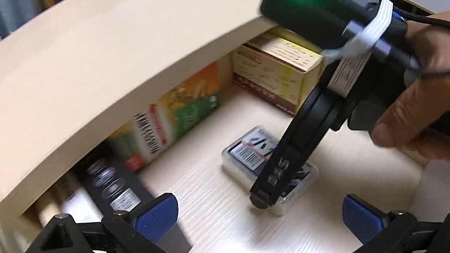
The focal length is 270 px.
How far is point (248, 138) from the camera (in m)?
0.292
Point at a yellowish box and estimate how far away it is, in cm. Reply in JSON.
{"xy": [273, 67], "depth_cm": 31.0}
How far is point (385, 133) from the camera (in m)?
0.140
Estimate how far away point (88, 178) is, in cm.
19.1
